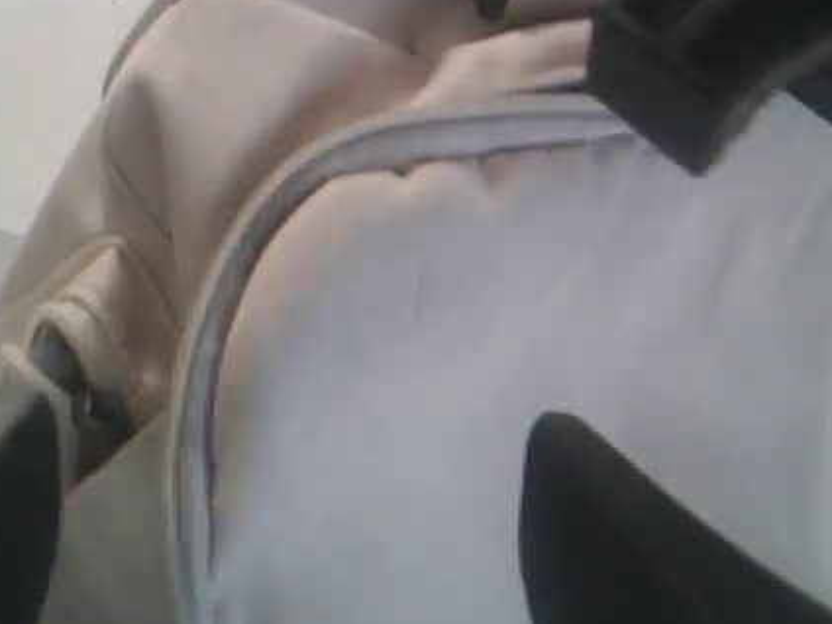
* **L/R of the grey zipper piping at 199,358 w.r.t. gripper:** left
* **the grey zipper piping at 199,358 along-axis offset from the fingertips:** 3.9 cm
